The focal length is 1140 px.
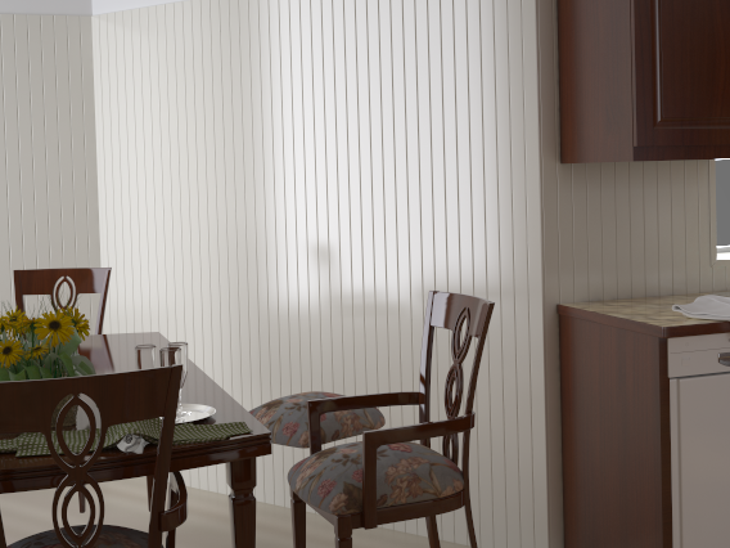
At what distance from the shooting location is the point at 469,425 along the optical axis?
8.55ft

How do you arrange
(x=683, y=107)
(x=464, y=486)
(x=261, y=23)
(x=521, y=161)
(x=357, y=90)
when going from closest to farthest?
(x=464, y=486), (x=683, y=107), (x=521, y=161), (x=357, y=90), (x=261, y=23)

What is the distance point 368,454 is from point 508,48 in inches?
63.0

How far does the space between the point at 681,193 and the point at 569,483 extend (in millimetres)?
1011

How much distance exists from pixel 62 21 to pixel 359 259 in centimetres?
181

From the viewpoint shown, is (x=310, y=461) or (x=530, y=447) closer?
(x=310, y=461)

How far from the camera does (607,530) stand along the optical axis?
3371mm

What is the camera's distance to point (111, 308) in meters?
4.95

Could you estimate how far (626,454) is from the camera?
3.23 meters

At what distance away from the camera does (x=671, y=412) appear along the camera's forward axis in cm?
306

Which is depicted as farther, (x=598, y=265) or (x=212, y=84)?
(x=212, y=84)

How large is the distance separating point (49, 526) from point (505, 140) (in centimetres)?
218

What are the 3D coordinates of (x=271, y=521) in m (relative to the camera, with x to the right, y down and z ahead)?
(-0.33, 0.89, 4.20)

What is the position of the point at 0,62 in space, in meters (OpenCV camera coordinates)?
(-1.51, -0.88, 4.79)

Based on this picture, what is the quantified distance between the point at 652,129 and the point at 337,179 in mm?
1307

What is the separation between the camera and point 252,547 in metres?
2.25

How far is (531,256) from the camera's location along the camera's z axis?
3.57 m

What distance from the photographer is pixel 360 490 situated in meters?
2.53

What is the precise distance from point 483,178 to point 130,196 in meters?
1.78

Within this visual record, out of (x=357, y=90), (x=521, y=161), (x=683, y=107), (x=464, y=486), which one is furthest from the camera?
(x=357, y=90)

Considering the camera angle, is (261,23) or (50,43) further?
(50,43)

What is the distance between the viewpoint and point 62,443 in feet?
6.09

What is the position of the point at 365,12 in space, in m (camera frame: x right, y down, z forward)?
(0.00, -0.91, 3.92)
